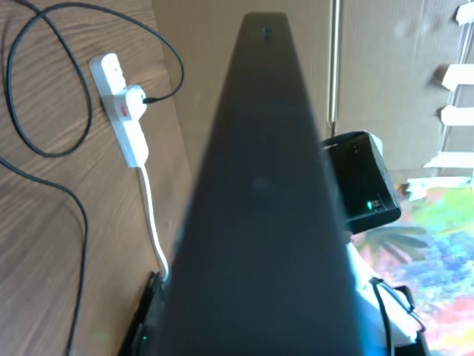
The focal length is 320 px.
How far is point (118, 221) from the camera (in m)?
0.563
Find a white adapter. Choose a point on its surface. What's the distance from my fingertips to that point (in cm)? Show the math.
Where the fingertips would meet: at (231, 292), depth ≈ 9.5 cm
White adapter: at (125, 107), depth ≈ 52.9 cm
Forward = object depth − fingertip depth = 52.9 − 9.5 = 43.4 cm
Right of the fingertips ≈ -17.9 cm
Down from the fingertips ≈ -15.2 cm
Straight-line distance = √(forward² + right² + down²) = √(43.4² + (-17.9)² + (-15.2)²) = 49.3 cm
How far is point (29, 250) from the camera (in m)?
0.366
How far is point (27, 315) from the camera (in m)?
0.358
